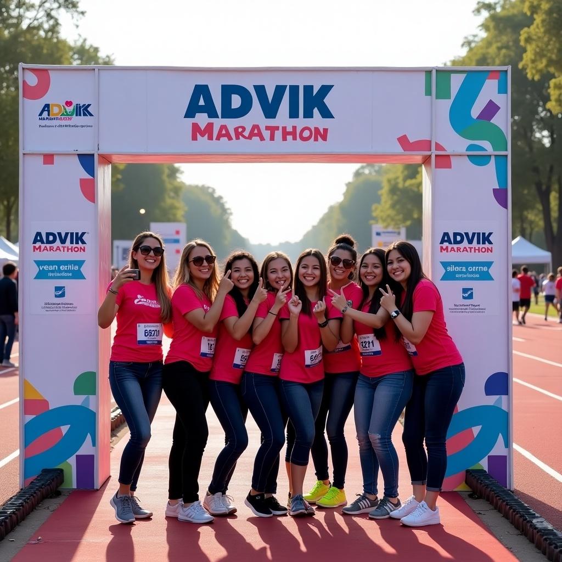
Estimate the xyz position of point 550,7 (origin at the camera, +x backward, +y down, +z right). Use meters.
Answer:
(-28.02, -8.80, 8.67)

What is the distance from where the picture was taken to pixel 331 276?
6.79 metres

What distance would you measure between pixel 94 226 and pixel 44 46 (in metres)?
31.7

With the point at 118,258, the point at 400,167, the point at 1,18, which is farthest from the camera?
the point at 400,167

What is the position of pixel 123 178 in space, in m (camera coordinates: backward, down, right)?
(-71.25, -8.41, -12.86)

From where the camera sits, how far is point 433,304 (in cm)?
629

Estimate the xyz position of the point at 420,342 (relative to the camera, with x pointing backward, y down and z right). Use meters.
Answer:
(-6.37, 0.45, 1.02)

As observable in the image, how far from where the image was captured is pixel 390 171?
70.2m

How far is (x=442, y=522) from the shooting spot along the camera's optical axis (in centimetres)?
648

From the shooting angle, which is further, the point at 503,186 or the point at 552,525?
the point at 503,186

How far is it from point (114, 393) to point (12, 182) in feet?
106

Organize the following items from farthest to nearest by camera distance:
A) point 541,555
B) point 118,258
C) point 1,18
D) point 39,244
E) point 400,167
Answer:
1. point 400,167
2. point 118,258
3. point 1,18
4. point 39,244
5. point 541,555

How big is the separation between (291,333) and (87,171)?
97.7 inches

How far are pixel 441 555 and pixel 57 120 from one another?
184 inches

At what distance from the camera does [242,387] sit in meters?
6.41

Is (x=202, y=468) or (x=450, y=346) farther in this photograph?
(x=202, y=468)

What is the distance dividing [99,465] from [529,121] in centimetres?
4142

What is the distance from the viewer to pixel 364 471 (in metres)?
6.68

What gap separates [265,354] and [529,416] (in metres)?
6.13

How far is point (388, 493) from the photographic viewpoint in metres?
6.59

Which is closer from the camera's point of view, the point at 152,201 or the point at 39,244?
the point at 39,244

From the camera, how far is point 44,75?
24.4ft

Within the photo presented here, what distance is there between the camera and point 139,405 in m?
6.33
